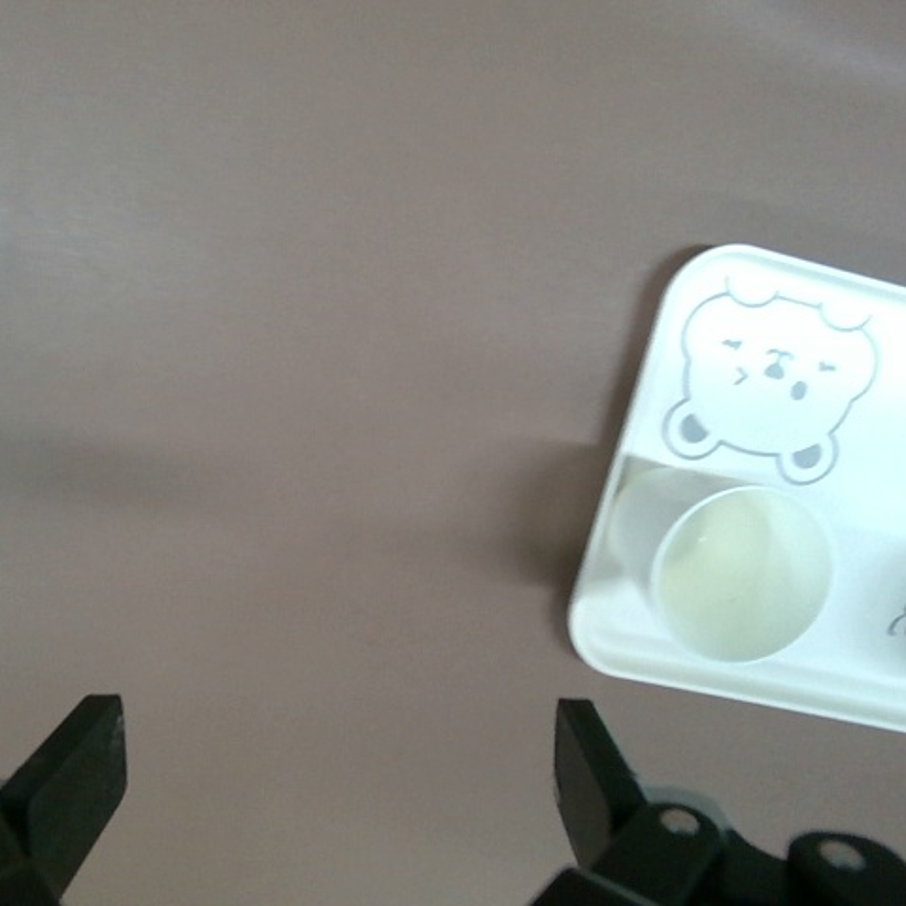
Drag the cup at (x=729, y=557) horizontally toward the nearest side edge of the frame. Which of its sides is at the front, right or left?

right

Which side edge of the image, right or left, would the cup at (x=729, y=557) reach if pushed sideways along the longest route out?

left

